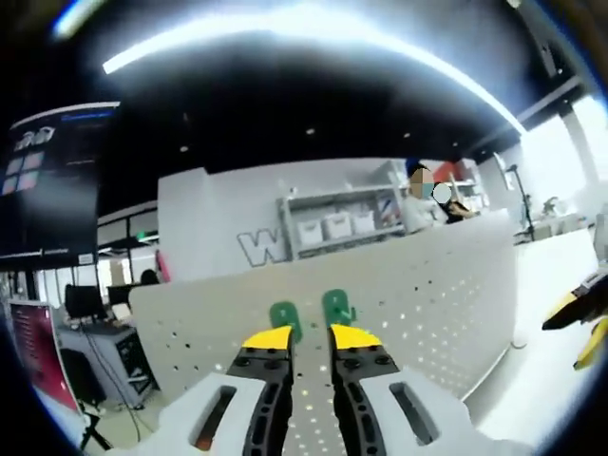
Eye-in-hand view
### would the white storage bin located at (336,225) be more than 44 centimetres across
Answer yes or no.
No

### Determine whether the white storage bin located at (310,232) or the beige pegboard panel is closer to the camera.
The beige pegboard panel

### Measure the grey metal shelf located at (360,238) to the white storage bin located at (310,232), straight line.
68.5 centimetres

